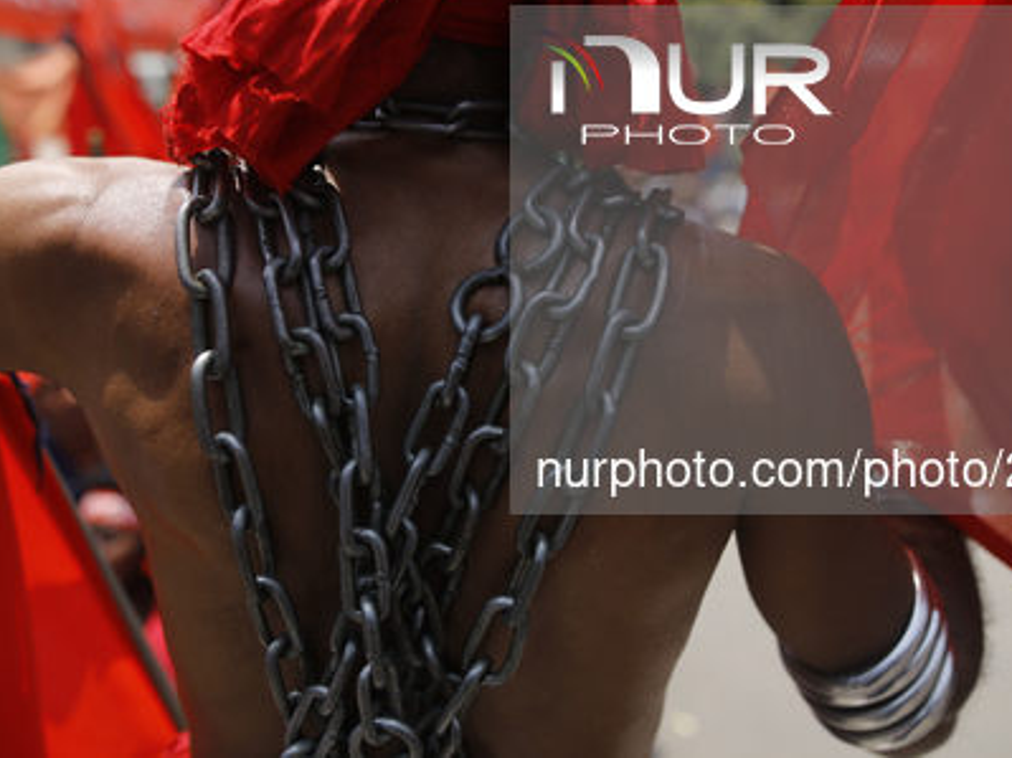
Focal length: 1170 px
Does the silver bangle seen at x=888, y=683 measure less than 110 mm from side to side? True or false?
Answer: True.
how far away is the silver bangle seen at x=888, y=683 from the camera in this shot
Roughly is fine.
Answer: Close to 491 mm.
